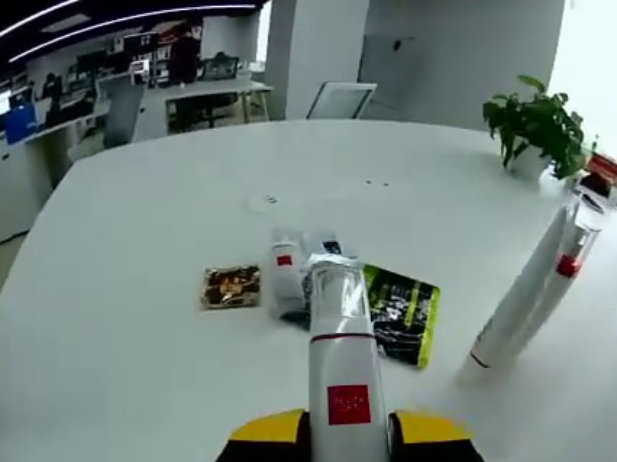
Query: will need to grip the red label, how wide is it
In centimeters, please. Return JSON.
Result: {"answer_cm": 1.4}
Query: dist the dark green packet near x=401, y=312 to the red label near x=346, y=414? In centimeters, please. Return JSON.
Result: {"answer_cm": 22.9}
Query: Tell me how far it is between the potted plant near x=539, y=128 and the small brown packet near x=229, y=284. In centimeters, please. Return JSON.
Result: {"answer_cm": 91.5}
